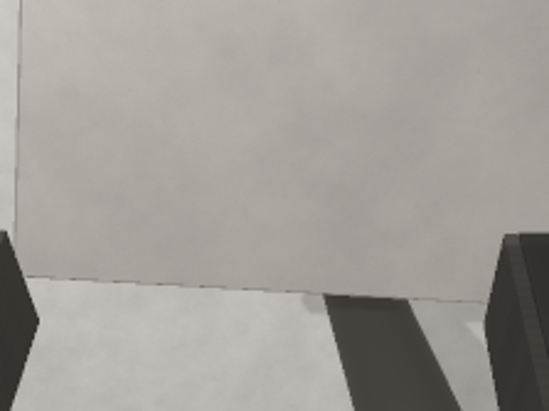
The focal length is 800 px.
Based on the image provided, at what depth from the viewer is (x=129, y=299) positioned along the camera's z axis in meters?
1.20

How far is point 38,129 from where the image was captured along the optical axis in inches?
18.22

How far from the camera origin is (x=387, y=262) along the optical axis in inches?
19.87

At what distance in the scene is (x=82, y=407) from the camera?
1.26 metres
